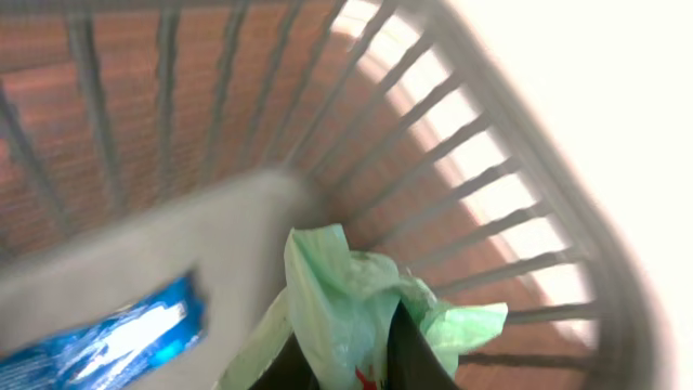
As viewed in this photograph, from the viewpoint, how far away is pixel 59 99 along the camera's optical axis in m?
0.174

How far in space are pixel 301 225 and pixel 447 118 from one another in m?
0.214

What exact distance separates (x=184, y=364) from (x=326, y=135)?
244 millimetres

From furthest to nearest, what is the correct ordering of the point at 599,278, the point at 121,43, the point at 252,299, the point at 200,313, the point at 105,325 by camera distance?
the point at 252,299 → the point at 200,313 → the point at 105,325 → the point at 599,278 → the point at 121,43

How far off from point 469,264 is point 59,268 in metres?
0.340

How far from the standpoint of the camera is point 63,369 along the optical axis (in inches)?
9.98

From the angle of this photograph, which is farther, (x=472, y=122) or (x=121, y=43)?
(x=472, y=122)

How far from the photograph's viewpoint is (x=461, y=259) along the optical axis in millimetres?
308

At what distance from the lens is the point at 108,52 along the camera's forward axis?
169 mm

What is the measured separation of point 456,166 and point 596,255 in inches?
4.55

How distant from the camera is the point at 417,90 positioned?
0.930 feet

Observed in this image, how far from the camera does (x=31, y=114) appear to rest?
171 mm

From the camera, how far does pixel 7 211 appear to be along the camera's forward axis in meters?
0.214

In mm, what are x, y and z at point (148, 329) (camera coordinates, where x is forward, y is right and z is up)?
(286, -165, -110)

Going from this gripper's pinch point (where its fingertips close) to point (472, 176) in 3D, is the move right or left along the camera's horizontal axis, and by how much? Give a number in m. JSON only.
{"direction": "right", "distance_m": 0.099}

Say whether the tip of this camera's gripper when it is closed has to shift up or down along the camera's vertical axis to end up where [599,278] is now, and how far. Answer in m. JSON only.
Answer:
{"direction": "down", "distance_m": 0.024}

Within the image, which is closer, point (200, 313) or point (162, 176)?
point (162, 176)

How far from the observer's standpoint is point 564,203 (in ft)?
0.817

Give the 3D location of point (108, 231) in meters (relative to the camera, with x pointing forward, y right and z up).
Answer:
(0.305, -0.211, -0.031)

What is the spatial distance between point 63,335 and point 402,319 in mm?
306

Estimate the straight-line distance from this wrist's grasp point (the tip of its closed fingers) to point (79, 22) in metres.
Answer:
0.167

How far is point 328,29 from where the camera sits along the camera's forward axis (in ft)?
0.857

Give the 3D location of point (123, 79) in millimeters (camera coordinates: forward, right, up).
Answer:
(188, -122, 63)

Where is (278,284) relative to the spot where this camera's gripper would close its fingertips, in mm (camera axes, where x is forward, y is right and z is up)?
(276, -74, -60)

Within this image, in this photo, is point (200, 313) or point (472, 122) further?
point (200, 313)

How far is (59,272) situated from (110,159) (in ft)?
0.404

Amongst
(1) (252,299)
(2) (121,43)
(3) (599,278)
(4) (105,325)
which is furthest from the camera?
(1) (252,299)
